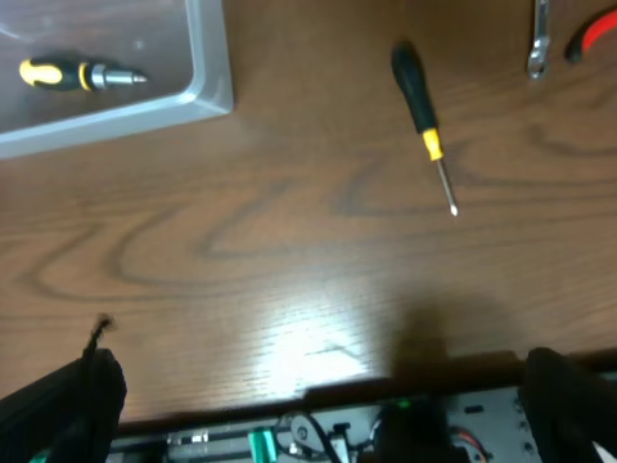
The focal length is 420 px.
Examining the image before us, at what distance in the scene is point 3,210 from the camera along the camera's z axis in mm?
438

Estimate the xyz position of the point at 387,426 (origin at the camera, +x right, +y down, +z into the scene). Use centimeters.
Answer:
(6.7, 16.4, 35.0)

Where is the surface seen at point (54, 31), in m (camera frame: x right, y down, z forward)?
(-0.248, -0.196, 0.410)

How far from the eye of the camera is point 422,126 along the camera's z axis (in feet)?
1.138

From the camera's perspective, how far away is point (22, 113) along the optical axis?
422 mm

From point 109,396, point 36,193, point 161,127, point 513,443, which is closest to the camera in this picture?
point 109,396

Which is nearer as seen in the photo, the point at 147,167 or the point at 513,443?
the point at 513,443

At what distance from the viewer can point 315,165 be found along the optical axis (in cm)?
37.6

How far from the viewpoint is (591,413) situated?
0.228 ft

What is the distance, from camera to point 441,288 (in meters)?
0.364

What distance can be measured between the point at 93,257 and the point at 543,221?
42.3 cm

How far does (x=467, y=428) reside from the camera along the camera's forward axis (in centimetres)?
33.3

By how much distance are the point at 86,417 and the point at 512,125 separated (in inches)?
14.18

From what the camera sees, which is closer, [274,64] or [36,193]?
[274,64]

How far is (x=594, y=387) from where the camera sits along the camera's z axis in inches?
2.86

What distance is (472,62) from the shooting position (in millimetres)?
346

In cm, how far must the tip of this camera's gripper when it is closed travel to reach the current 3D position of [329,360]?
30.4

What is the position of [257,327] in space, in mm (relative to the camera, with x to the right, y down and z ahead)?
(-48, 91, 397)

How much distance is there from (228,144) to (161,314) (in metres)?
0.178

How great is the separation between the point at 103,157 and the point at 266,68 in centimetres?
18.3

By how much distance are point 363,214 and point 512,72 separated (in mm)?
171

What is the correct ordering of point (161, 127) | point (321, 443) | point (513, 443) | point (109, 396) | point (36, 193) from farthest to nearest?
1. point (36, 193)
2. point (161, 127)
3. point (321, 443)
4. point (513, 443)
5. point (109, 396)

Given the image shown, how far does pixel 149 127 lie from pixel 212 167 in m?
0.067

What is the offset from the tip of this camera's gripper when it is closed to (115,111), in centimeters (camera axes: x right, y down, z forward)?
(-14.4, -12.2, 21.2)

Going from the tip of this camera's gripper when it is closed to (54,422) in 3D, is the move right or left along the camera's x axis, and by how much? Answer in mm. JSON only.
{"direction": "left", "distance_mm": 47}

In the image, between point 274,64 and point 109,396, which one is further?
point 274,64

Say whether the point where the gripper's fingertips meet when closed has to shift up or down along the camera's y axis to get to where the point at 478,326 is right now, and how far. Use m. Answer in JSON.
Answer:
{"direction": "down", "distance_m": 0.048}
